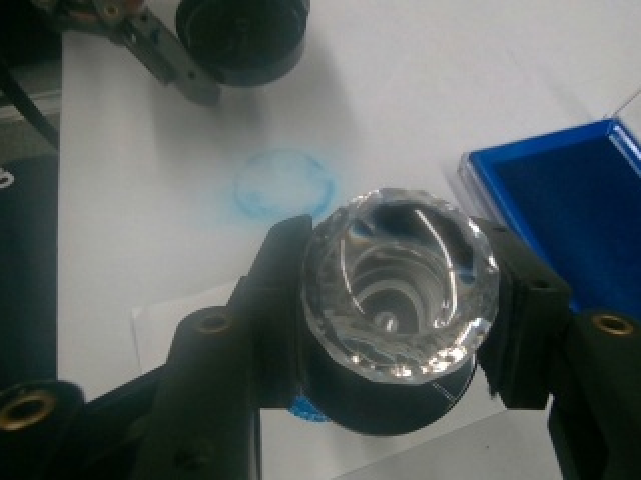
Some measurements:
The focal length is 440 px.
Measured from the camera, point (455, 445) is 16 centimeters away.
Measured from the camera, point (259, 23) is 19 centimeters away.
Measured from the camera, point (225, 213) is 21 centimeters away.
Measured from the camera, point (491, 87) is 25 centimeters away.
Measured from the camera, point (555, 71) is 25 centimeters away.
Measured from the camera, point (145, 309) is 19 centimeters away.
